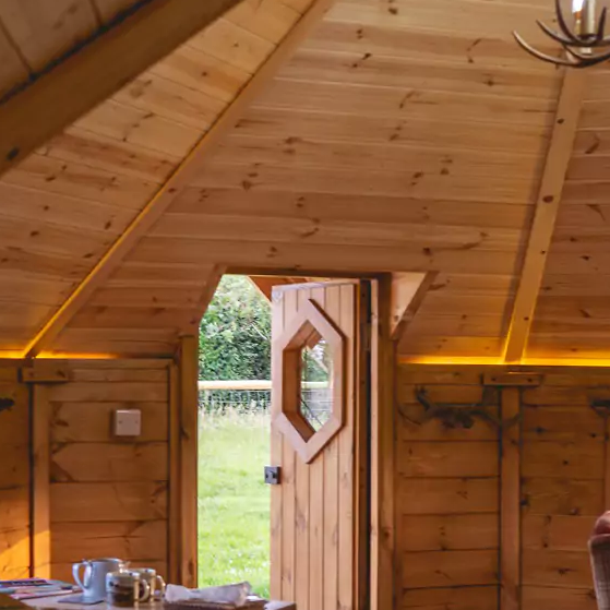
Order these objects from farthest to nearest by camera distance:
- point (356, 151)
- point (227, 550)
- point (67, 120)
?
point (227, 550) > point (356, 151) > point (67, 120)

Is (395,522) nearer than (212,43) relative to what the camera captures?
No

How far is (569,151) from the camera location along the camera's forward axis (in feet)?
15.2

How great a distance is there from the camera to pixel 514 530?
211 inches

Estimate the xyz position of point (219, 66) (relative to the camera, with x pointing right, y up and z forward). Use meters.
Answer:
(-0.28, 0.78, 3.93)

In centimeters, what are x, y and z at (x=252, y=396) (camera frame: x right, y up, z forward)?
(-37, -65, 835)

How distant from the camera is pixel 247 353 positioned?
893cm

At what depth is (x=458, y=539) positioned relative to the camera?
5.34 meters

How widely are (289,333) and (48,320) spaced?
1416mm

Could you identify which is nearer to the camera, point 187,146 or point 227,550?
point 187,146

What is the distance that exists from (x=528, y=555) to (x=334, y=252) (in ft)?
5.48

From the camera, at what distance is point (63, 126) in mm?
2352

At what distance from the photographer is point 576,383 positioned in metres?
5.39

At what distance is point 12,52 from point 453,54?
8.50 ft

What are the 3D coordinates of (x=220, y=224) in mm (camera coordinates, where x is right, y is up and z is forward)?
(-326, 311, 4627)

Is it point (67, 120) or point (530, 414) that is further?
point (530, 414)

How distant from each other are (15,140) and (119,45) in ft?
0.84

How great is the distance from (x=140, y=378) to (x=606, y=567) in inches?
79.9

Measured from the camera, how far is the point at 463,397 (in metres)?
5.40

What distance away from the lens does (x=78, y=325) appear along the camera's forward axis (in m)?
4.76

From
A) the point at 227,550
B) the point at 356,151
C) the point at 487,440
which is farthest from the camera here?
the point at 227,550

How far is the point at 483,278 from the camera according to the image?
16.9 ft

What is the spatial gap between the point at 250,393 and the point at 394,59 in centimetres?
445
